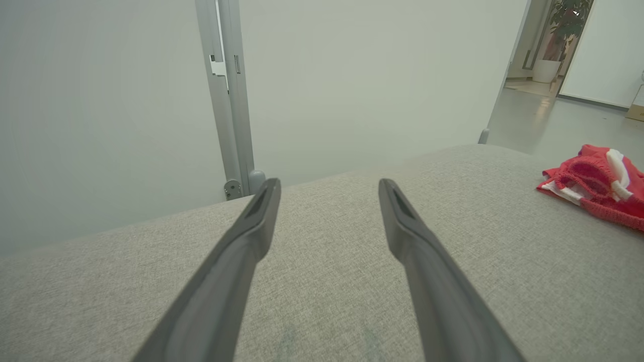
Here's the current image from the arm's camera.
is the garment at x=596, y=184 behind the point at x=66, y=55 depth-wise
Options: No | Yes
No
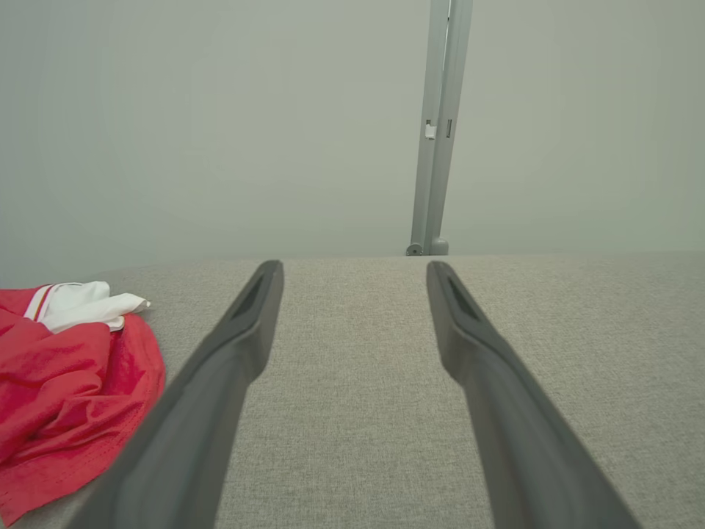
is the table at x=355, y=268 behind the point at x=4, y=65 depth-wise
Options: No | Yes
No
